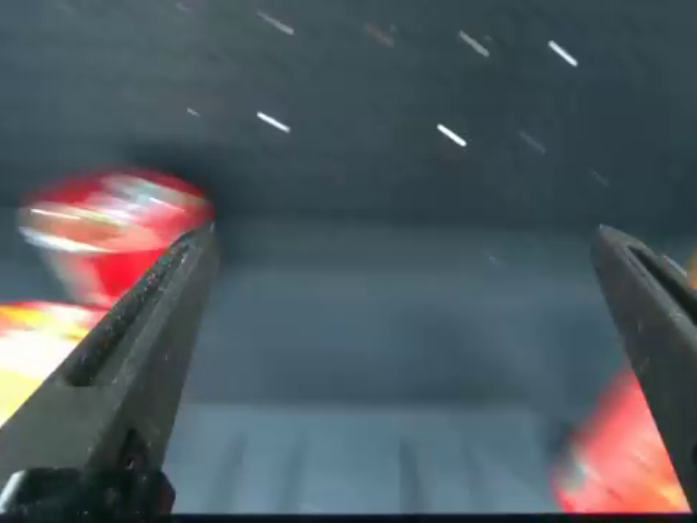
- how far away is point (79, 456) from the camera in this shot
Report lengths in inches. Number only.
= 2.5
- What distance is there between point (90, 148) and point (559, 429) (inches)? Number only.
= 16.7
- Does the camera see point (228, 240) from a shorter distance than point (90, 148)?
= nope
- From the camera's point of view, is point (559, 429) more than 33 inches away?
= nope
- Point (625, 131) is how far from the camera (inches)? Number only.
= 16.7
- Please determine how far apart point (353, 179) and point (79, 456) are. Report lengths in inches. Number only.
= 14.7
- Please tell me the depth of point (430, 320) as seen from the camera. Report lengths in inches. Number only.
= 16.9
